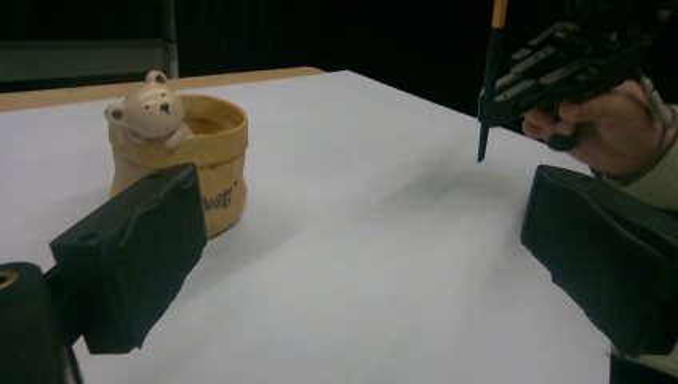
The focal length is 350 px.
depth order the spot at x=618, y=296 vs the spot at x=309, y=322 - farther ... the spot at x=309, y=322
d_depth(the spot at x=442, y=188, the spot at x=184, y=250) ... 28.3 cm
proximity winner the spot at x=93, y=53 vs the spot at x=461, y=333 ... the spot at x=461, y=333
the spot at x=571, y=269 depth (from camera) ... 7.4 cm
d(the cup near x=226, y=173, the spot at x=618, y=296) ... 19.4 cm
